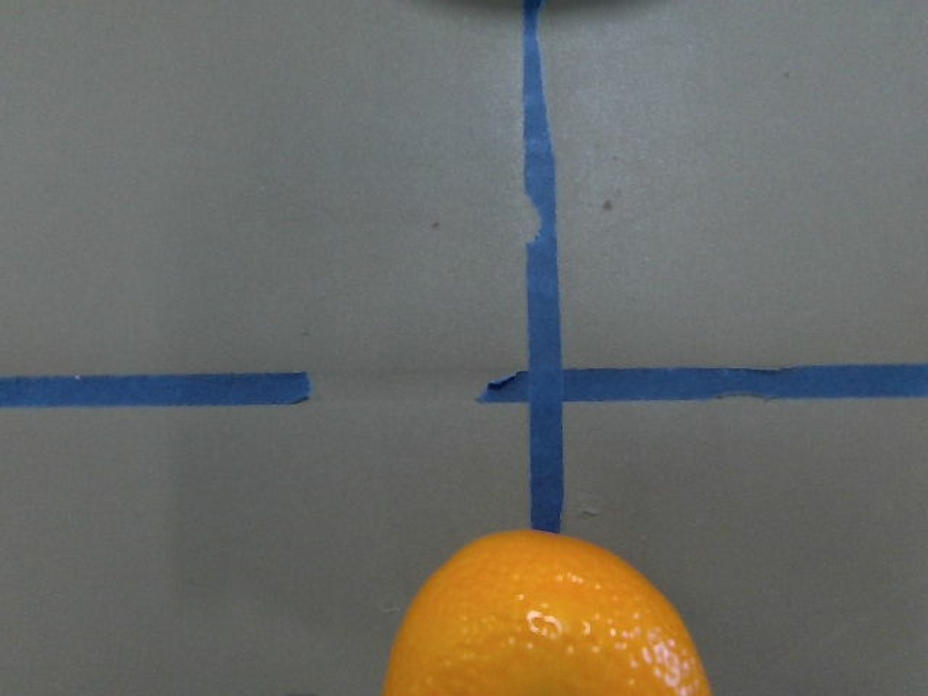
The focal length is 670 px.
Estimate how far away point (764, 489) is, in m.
0.193
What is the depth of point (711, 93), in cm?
21.9
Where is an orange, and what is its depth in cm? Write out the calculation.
Location: (529, 612)
Opposite edges: (408, 613), (676, 613)
Size in the image = 676 - 408 = 268 px
True size ≈ 6.2 cm
Distance = focal length · true size / size in the image = 670 · 6.2 / 268 = 15.5 cm
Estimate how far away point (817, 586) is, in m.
0.187
